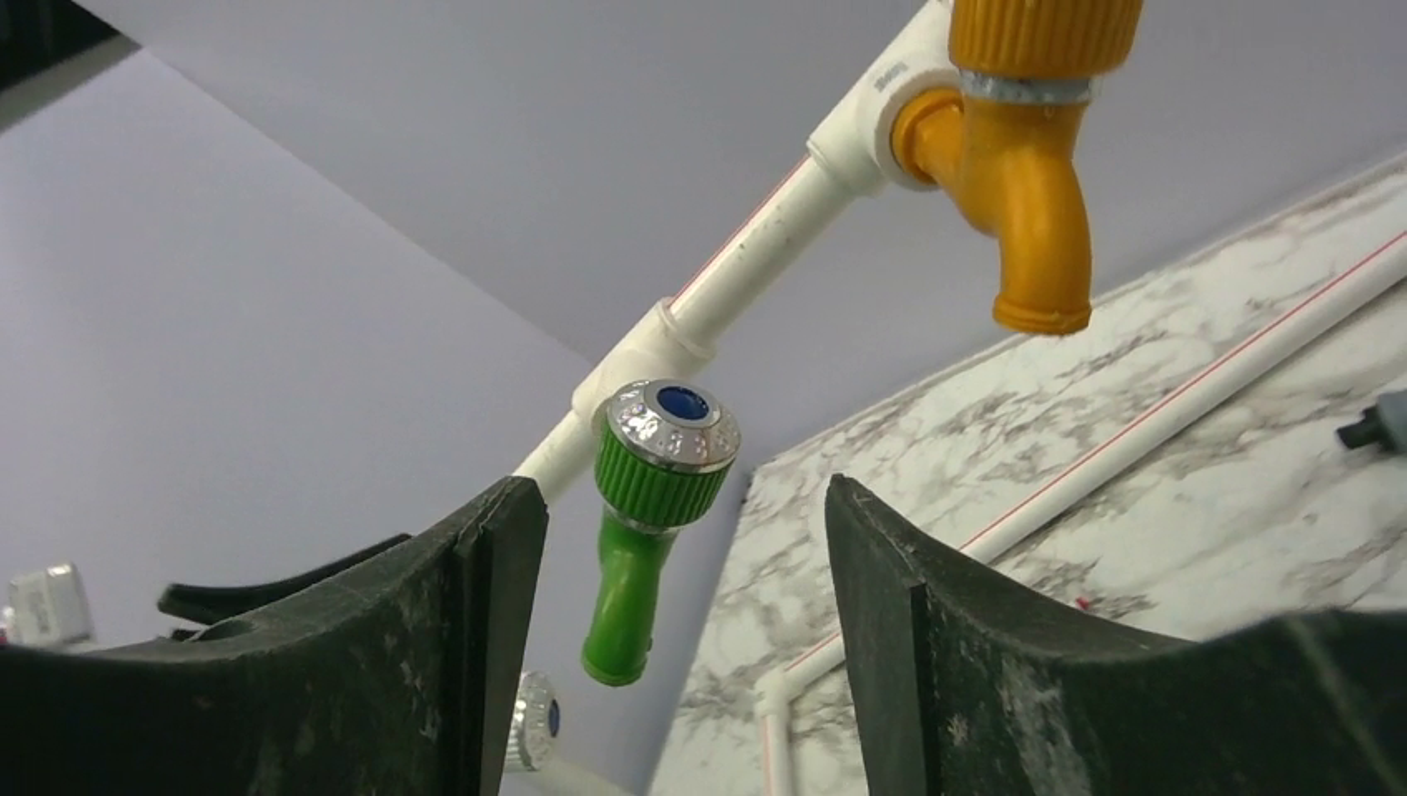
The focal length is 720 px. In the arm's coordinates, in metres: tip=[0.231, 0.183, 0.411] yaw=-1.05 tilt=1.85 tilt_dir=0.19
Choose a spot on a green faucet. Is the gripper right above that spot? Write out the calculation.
Green faucet: at (666, 430)
Going straight down, the gripper lands: below the picture
Gap right in the picture ≈ -0.010 m
Gap up in the picture ≈ 0.041 m
Picture right, in the arm's axes = (cos(yaw), sin(yaw)) = (cos(-1.05), sin(-1.05)) = (0.498, -0.867)
Picture up, in the arm's axes = (-sin(yaw), cos(yaw)) = (0.867, 0.498)
Move = gap right * picture right + gap up * picture up = -0.010 * (0.498, -0.867) + 0.041 * (0.867, 0.498) = (0.031, 0.029) m
Goal = tip + move = (0.231, 0.183) + (0.031, 0.029) = (0.262, 0.212) m
Length of the move = sqrt(0.031^2 + 0.029^2) = 0.042 m
Lined up (within 0.02 m)? 0.042 >= 0.02, so no
